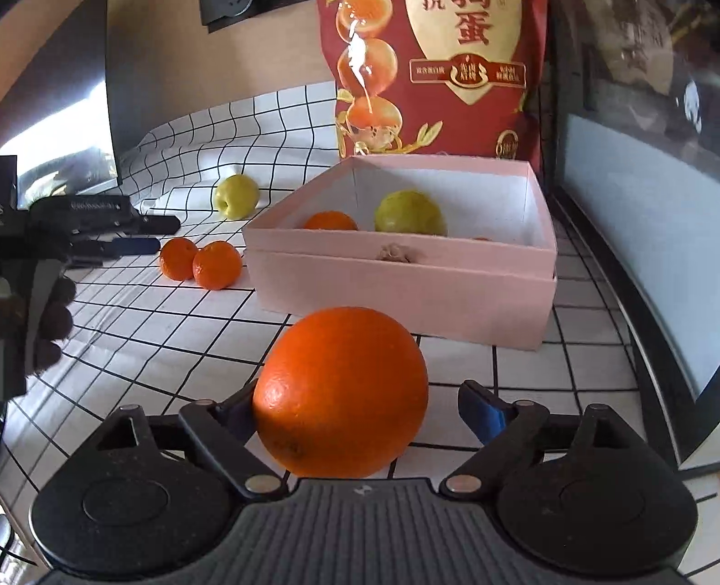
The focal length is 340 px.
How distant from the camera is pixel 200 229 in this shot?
431mm

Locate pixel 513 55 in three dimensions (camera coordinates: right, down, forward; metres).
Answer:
(0.147, -0.230, 0.245)

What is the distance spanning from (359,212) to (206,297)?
0.188 meters

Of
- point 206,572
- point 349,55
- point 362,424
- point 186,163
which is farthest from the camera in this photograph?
point 186,163

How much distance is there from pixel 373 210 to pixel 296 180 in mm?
152

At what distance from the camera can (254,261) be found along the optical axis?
22.5 centimetres

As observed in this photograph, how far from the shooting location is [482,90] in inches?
10.86

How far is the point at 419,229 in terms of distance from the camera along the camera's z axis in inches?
9.47

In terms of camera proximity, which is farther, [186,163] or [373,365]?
[186,163]

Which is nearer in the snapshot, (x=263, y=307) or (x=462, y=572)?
(x=462, y=572)

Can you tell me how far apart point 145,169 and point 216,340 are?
0.496m

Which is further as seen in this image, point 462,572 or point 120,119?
point 120,119

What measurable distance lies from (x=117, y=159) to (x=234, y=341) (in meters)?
0.446

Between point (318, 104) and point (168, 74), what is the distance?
317 mm

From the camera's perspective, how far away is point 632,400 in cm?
13.9

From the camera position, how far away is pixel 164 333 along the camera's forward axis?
0.245 meters

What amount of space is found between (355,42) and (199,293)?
0.315 meters

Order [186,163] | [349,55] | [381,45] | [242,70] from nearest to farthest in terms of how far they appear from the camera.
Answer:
[381,45], [349,55], [242,70], [186,163]

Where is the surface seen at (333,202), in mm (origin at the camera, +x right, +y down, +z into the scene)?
(-26, -89, 325)

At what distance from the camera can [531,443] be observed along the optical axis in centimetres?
6.6

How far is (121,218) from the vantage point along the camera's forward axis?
20.1 centimetres

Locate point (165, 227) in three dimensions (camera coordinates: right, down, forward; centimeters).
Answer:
(-16.9, -5.7, 25.8)

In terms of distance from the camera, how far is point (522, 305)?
0.171 metres
